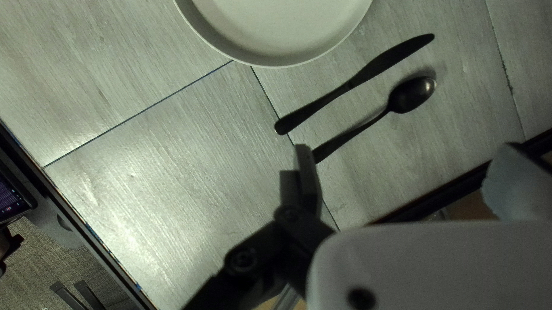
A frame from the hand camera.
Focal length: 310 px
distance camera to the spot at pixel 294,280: 11.2 centimeters.
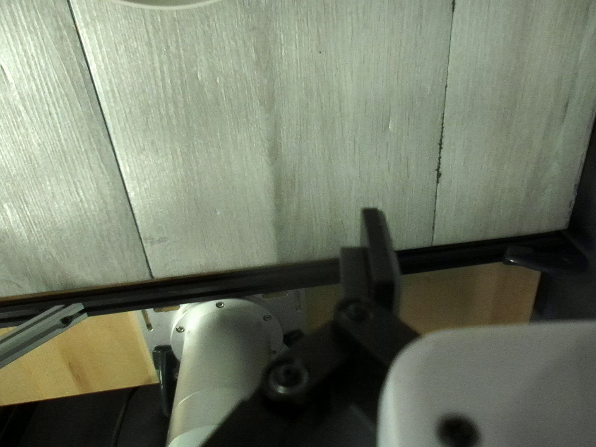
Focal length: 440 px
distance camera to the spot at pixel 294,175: 43.7 centimeters.
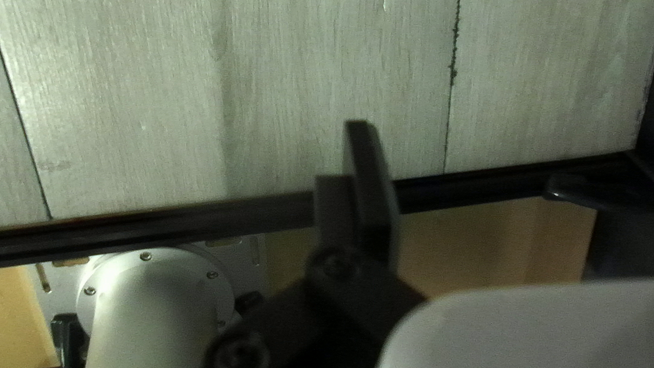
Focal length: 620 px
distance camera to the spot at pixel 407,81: 45.4 centimeters.
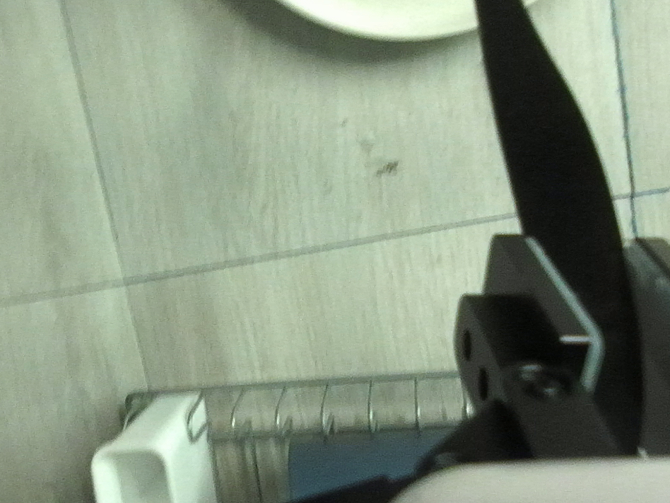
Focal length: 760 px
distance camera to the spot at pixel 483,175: 44.9 centimeters.
